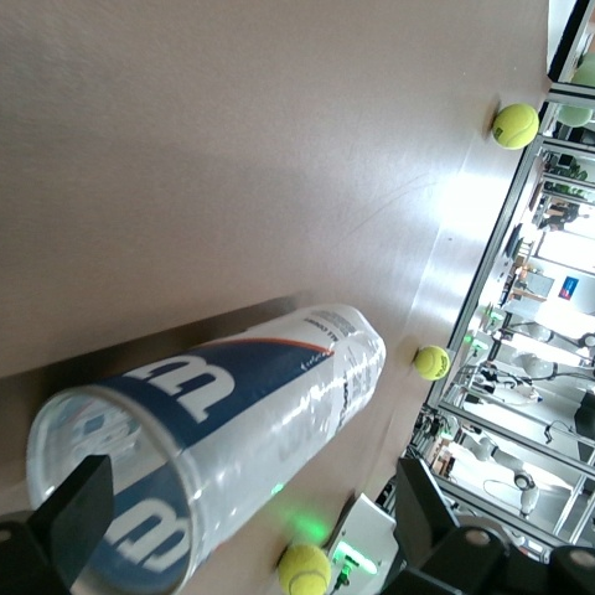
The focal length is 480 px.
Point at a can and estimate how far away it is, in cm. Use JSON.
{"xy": [207, 428], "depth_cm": 16.7}
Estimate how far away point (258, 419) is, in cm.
18.9
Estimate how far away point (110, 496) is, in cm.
15.0
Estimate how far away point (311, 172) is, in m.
0.295
